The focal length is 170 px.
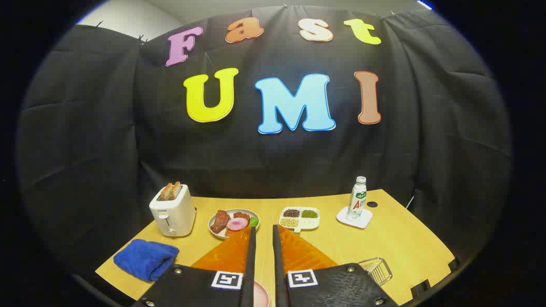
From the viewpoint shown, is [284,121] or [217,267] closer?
[217,267]

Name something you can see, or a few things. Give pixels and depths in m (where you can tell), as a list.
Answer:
- orange placemat (227, 255): 0.088 m
- white coaster (362, 221): 0.563 m
- pink plate (261, 299)
- wire cutlery holder (376, 269)
- bottle (358, 197): 0.577 m
- white toaster (172, 210): 0.454 m

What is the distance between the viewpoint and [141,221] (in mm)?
782

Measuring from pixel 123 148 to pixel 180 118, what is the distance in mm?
433

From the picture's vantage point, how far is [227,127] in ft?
2.646

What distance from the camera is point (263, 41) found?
2.368 feet

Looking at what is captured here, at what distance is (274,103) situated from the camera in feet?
2.591

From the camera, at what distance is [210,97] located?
2.532 feet

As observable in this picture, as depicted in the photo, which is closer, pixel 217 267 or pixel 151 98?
pixel 217 267

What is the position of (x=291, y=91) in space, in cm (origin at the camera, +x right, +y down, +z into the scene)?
(9.2, -34.6, 77.9)

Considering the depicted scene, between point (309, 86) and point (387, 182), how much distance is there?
0.787m

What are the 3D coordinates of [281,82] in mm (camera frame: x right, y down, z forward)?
(43, -401, 770)

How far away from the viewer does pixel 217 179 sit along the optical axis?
2.795ft

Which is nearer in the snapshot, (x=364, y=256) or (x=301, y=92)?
(x=364, y=256)

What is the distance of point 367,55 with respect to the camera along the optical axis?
0.737 m

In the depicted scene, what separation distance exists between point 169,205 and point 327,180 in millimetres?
742

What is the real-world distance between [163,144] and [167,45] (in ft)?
2.365

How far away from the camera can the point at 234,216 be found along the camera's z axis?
63.6 centimetres
